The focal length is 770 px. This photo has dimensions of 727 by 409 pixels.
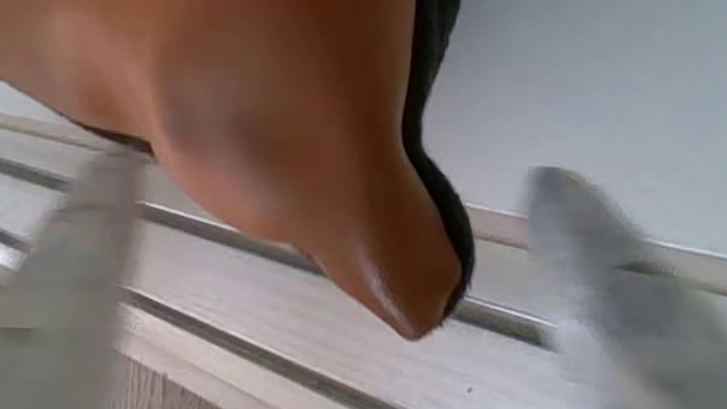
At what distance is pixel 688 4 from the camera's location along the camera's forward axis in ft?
0.69

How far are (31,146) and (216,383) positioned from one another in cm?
20.5

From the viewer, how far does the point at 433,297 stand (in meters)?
0.12

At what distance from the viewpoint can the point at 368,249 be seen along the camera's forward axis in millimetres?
120

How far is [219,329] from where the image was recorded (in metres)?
0.32

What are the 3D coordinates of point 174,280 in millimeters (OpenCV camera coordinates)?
(-86, 35, 340)

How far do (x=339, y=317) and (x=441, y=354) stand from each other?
0.04 metres

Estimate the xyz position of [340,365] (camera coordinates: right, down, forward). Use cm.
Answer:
(-0.9, 5.9, 28.0)

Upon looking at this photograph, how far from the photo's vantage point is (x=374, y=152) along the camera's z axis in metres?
0.12

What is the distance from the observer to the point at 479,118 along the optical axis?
0.25 metres

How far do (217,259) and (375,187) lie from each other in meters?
0.21

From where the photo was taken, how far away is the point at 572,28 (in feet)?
0.75

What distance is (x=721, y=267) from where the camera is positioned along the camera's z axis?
0.21 m

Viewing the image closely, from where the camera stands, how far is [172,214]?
33.7 centimetres

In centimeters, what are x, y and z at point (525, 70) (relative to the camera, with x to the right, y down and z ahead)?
(4.7, -4.0, 23.8)

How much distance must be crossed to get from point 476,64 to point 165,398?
0.30 m

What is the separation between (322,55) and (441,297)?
4.3 cm

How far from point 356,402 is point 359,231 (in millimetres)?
169
